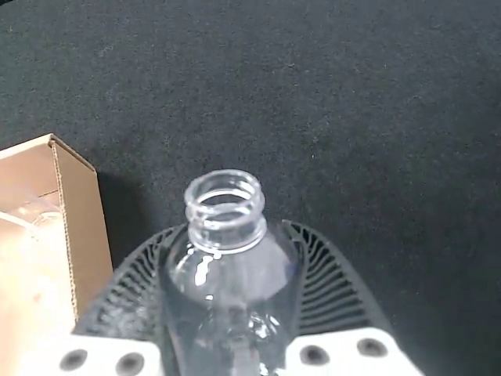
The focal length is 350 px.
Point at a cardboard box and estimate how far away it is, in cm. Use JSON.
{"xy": [55, 252], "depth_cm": 23.6}
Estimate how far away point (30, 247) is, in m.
0.24
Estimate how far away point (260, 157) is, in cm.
23.5
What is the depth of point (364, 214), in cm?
21.2
